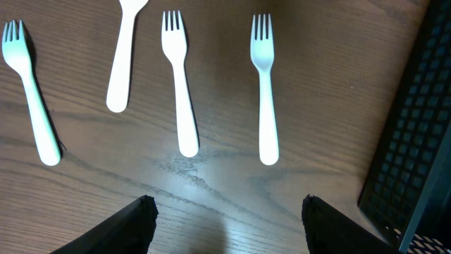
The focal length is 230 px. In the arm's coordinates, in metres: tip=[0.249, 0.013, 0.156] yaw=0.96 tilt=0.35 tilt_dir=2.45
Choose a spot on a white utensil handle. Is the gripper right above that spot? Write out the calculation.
White utensil handle: at (268, 142)
Where the gripper would land: (222, 140)
Gap right in the picture ≈ 0.053 m
Gap up in the picture ≈ -0.001 m
Picture right, in the arm's axes = (cos(yaw), sin(yaw)) = (cos(0.96), sin(0.96)) = (0.574, 0.819)
Picture up, in the arm's axes = (-sin(yaw), cos(yaw)) = (-0.819, 0.574)
Move = gap right × picture right + gap up × picture up = 0.053 × (0.574, 0.819) + (-0.001) × (-0.819, 0.574) = (0.031, 0.043) m
Goal = tip + move = (0.249, 0.013) + (0.031, 0.043) = (0.280, 0.056) m
Length of the move = √(0.031² + 0.043²) = 0.053 m
Lined up (within 0.02 m)? 0.053 ≥ 0.02, so no
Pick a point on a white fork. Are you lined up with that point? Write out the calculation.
White fork: at (262, 43)
Where the gripper would land: (222, 140)
Gap right in the picture ≈ 0.043 m
Gap up in the picture ≈ 0.107 m
Picture right, in the arm's axes = (cos(yaw), sin(yaw)) = (cos(0.96), sin(0.96)) = (0.574, 0.819)
Picture up, in the arm's axes = (-sin(yaw), cos(yaw)) = (-0.819, 0.574)
Move = gap right × picture right + gap up × picture up = 0.043 × (0.574, 0.819) + 0.107 × (-0.819, 0.574) = (-0.063, 0.097) m
Goal = tip + move = (0.249, 0.013) + (-0.063, 0.097) = (0.186, 0.110) m
Length of the move = √((-0.063)² + 0.097²) = 0.116 m
Lined up (within 0.02 m)? 0.116 ≥ 0.02, so no
